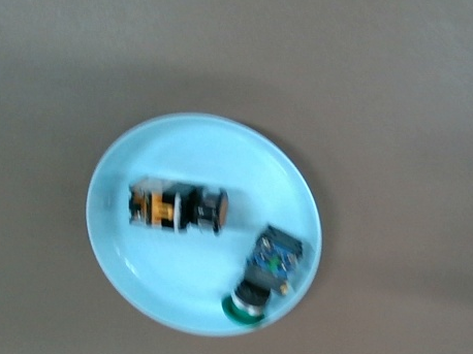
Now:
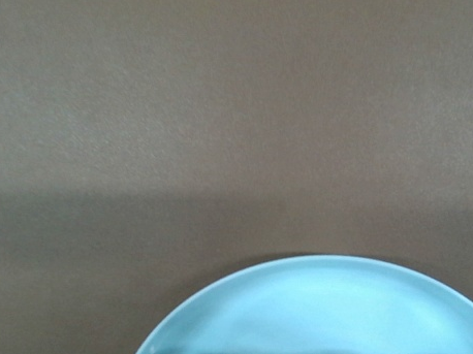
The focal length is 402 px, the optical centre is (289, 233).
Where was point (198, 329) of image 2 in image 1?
[139, 153]
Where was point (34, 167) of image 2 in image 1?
[40, 40]
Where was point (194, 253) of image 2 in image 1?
[138, 108]
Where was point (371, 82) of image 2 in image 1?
[246, 13]
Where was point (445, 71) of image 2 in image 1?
[291, 13]
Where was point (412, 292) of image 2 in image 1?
[258, 146]
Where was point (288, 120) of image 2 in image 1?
[196, 31]
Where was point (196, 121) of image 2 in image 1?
[140, 24]
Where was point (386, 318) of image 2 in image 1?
[245, 160]
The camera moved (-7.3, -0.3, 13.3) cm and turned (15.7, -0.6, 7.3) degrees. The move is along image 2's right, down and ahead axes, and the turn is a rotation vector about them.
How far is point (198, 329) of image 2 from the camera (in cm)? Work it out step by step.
In image 1: (139, 153)
Lens distortion: small
With the camera's turn undone = (139, 153) rotated by (-15.7, 0.6, -7.3) degrees = (143, 283)
Disparity in x = 143 - 198 = -55 px
Pixels from centre = 143 - 289 = -146 px
Depth = (focal length * move right - pixels from centre * move ahead) / disparity = (402 * (-7.3) - (-146) * 13.3) / (-55) = (-2934.6 - (-1941.8)) / (-55) = -992.8 / (-55) = 18.1 cm
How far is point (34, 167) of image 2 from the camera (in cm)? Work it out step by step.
In image 1: (40, 40)
Lens distortion: small
With the camera's turn undone = (40, 40) rotated by (-15.7, 0.6, -7.3) degrees = (50, 192)
Disparity in y = 192 - 167 = 25 px
Pixels from centre = 192 - 233 = -41 px
Depth = (focal length * move down - pixels from centre * move ahead) / disparity = (402 * (-0.3) - (-41) * 13.3) / 25 = (-120.6 - (-545.3)) / 25 = 424.7 / 25 = 17.0 cm
